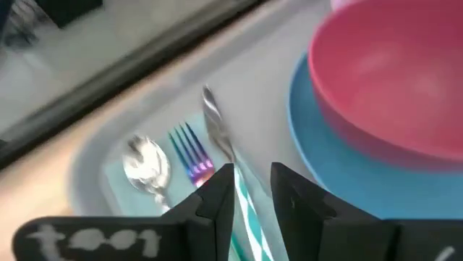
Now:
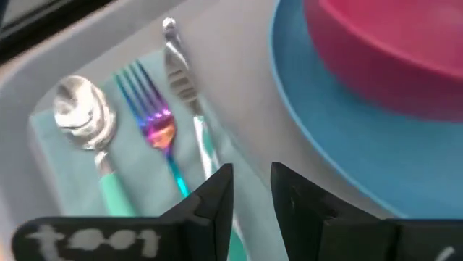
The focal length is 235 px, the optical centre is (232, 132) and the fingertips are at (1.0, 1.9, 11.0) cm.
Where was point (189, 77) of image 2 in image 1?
[224, 128]
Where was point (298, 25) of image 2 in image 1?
[309, 93]
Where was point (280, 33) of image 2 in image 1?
[296, 99]
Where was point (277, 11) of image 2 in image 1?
[293, 83]
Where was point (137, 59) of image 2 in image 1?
[185, 119]
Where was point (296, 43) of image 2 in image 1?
[309, 105]
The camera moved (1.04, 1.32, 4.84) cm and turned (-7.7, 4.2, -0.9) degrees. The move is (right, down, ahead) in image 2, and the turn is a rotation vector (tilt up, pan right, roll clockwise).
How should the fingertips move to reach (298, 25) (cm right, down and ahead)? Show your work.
Match in image 1: (309, 93)
Lens distortion: small
Without the rotation = (309, 93) rotated by (7.7, -4.2, 0.9) degrees = (293, 62)
Parallax in y = 62 - 25 = 37 px
Pixels from centre = 62 - 132 = -70 px
Depth = (focal length * move down - pixels from centre * move ahead) / parallax = (235 * 1.32 - (-70) * 4.84) / 37 = (310.2 - (-338.8)) / 37 = 649 / 37 = 17.5 cm
Right of the camera = (x - centre x) * depth / focal length = (298 - 232) * 17.5 / 235 = 4.9 cm
Down from the camera = (y - centre y) * depth / focal length = (25 - 132) * 17.5 / 235 = -8.0 cm
From the fingertips = (right, down, depth) - fingertips = (4.9, -8.0, 17.5) - (1.0, 1.9, 11.0) = (3.9, -9.9, 6.5) cm
Is that point where the fingertips would close? no
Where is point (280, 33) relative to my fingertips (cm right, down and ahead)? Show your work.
Match in image 1: (296, 99)
Lens distortion: small
Without the rotation = (296, 99) rotated by (7.7, -4.2, 0.9) degrees = (280, 68)
Parallax in y = 68 - 33 = 35 px
Pixels from centre = 68 - 132 = -64 px
Depth = (focal length * move down - pixels from centre * move ahead) / parallax = (235 * 1.32 - (-64) * 4.84) / 35 = (310.2 - (-309.76)) / 35 = 619.96 / 35 = 17.7 cm
Right of the camera = (x - centre x) * depth / focal length = (280 - 232) * 17.7 / 235 = 3.6 cm
Down from the camera = (y - centre y) * depth / focal length = (33 - 132) * 17.7 / 235 = -7.5 cm
From the fingertips = (right, down, depth) - fingertips = (3.6, -7.5, 17.7) - (1.0, 1.9, 11.0) = (2.6, -9.4, 6.7) cm
Is that point where the fingertips would close? no
